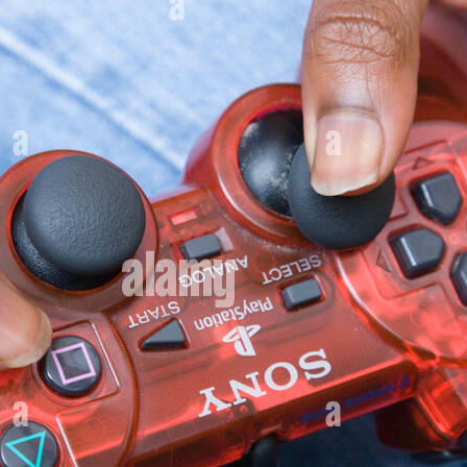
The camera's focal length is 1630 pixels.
**please estimate depth for the left analog stick at [78, 222]**
Estimated at 28.6 cm.

**Would the left analog stick at [78, 222] make it through a 1 cm-wide passage?**
no

**What's the distance from my viewpoint to the red game controller at [199, 349]?**
It's about 29.7 cm away.

